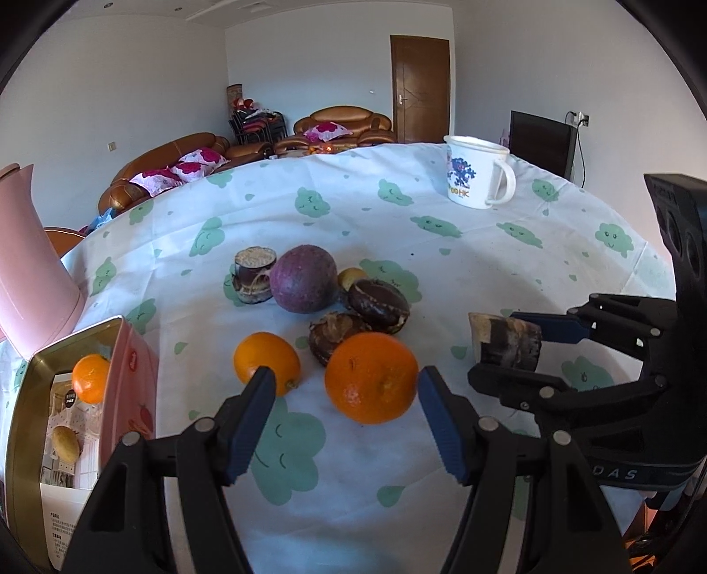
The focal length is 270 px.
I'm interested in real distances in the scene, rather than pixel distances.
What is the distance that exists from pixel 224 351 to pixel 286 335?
0.153 feet

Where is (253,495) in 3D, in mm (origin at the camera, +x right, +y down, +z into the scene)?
(-46, 97, 104)

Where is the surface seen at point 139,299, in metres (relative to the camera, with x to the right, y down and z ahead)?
(-0.219, -0.003, 0.226)

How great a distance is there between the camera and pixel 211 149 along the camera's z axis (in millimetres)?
2468

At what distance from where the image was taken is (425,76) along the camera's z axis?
2.828 metres

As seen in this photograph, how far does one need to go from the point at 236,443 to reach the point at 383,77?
4.431 m

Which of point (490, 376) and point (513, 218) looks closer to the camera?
point (490, 376)

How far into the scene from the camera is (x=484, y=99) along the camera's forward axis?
2.233 meters

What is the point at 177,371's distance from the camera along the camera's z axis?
0.536 feet

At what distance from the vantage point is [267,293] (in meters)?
0.211

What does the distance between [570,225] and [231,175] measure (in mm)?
501

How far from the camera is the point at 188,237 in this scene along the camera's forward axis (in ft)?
0.989

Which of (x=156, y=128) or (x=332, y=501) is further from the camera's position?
(x=156, y=128)

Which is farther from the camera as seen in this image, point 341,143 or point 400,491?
point 341,143

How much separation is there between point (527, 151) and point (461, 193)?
1619 millimetres

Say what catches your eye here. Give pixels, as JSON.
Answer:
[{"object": "yellowish fruit", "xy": [65, 442]}]

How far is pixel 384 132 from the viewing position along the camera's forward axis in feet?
9.645

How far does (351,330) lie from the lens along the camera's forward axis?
0.159 metres
